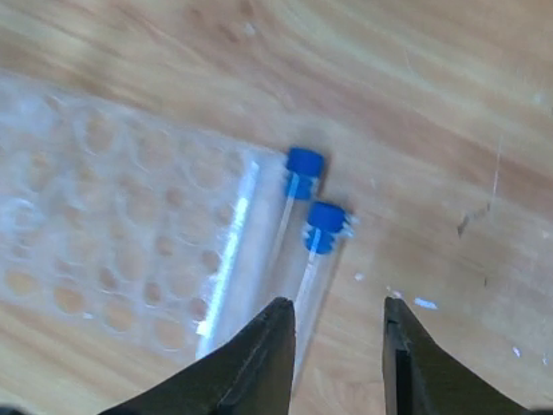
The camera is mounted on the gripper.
Seen from the camera, which is farther off, point 276,386 or point 201,11?
Answer: Point 201,11.
For this image, determine the depth of point 356,257.
Answer: 21.2 cm.
Which of the two, point 62,38 or point 542,342, is further from the camera?
Answer: Point 62,38.
Could you work out the distance between point 356,257 and point 300,15?
Answer: 8.9 cm.
